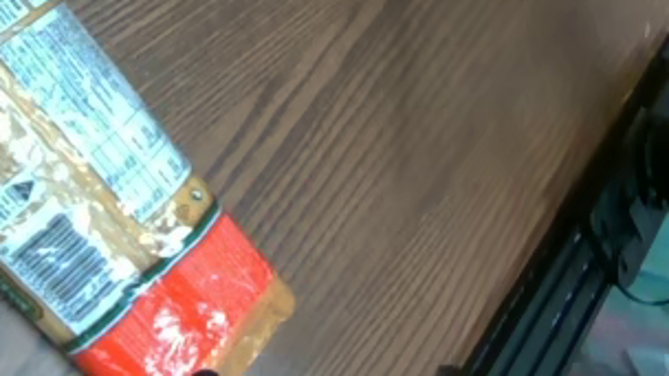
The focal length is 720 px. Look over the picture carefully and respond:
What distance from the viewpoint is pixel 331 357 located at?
1.184ft

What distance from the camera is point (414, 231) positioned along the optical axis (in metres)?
0.40

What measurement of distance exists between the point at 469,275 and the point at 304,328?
12.4 cm

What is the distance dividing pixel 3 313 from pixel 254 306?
0.10 m

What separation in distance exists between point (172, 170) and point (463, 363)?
23.0 cm

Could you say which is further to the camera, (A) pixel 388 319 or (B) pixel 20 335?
(A) pixel 388 319

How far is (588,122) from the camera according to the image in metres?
0.52

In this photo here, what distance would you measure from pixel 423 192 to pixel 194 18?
0.540ft

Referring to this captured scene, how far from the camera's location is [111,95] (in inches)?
10.21

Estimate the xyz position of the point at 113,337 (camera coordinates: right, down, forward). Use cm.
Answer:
(-8.1, 5.5, 26.3)

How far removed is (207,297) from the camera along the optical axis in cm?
28.2

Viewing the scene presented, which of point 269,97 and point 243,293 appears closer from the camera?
point 243,293

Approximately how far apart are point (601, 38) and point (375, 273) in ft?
0.94

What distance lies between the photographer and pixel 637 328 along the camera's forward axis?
1541 mm

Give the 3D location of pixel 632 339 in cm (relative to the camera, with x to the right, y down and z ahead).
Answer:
(64.0, 32.6, 157.2)

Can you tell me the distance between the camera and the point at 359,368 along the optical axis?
37.2 centimetres

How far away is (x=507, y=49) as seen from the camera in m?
0.47

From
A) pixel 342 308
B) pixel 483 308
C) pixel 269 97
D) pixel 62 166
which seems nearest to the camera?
pixel 62 166

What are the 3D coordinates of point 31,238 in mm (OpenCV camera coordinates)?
(-105, 17, 245)

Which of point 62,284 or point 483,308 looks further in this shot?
point 483,308

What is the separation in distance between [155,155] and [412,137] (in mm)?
177

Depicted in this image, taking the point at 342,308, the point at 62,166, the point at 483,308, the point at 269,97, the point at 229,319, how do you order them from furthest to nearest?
the point at 483,308 > the point at 342,308 > the point at 269,97 > the point at 229,319 > the point at 62,166

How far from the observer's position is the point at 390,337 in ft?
1.27
